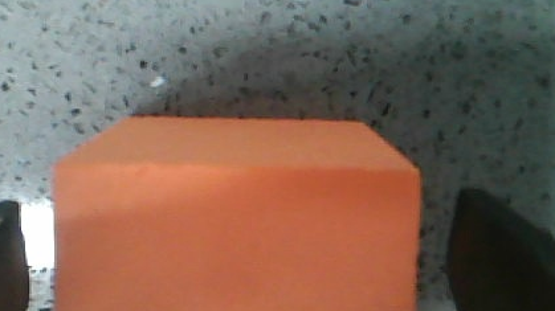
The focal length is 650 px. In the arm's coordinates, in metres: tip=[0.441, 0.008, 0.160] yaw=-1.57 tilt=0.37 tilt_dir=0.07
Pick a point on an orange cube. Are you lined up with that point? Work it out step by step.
Orange cube: pixel (236, 254)
Going straight down, the gripper lands at: (253, 245)
Gap right in the picture ≈ -0.003 m
Gap up in the picture ≈ 0.002 m
Picture right, in the arm's axes = (cos(yaw), sin(yaw)) = (cos(-1.57), sin(-1.57)) = (0.001, -1.000)
Picture up, in the arm's axes = (-sin(yaw), cos(yaw)) = (1.000, 0.001)
Move = gap right × picture right + gap up × picture up = -0.003 × (0.001, -1.000) + 0.002 × (1.000, 0.001) = (0.002, 0.003) m
Target = tip + move = (0.441, 0.008) + (0.002, 0.003) = (0.443, 0.011) m
Distance to move = √(0.002² + 0.003²) = 0.004 m
Lined up (within 0.02 m)? 0.004 < 0.02, so yes
